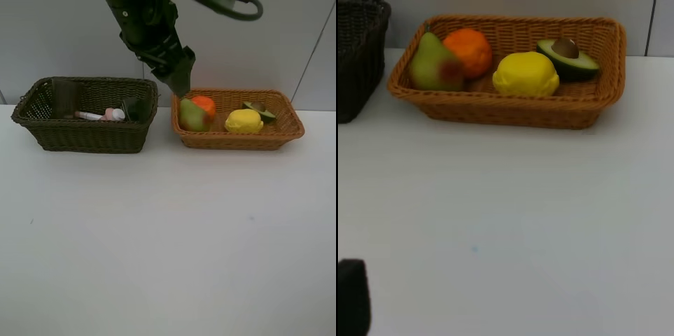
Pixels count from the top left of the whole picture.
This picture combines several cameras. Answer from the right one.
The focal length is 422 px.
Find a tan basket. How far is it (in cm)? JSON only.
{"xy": [512, 113], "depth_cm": 53.4}
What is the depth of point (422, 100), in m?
0.516
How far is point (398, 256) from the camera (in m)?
0.437
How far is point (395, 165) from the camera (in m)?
0.529
